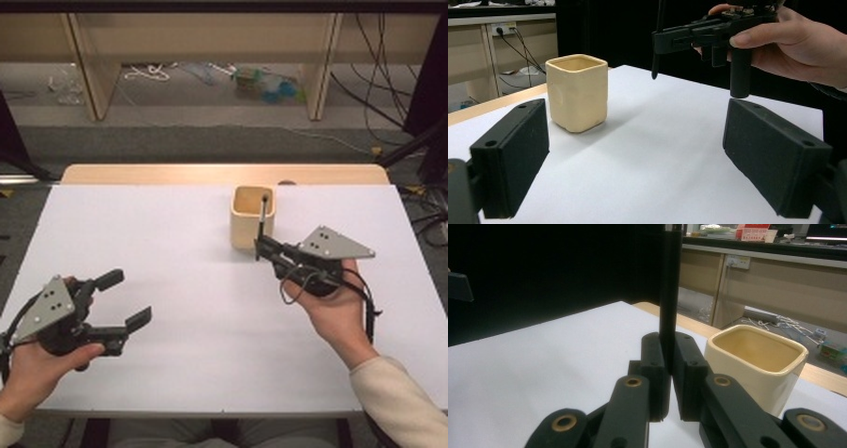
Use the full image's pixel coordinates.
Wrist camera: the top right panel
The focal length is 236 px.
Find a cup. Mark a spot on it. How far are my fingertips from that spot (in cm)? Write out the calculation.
Where the fingertips would meet: pixel (637, 111), depth ≈ 11.4 cm
Cup: pixel (578, 92), depth ≈ 34.8 cm
Forward = object depth - fingertip depth = 34.8 - 11.4 = 23.4 cm
Right of the fingertips ≈ -6.8 cm
Down from the fingertips ≈ -1.2 cm
Straight-line distance = √(forward² + right² + down²) = √(23.4² + (-6.8)² + (-1.2)²) = 24.4 cm
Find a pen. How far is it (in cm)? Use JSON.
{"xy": [659, 21], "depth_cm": 26.7}
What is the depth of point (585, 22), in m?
1.471
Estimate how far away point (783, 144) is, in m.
0.070
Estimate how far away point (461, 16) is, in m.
0.976
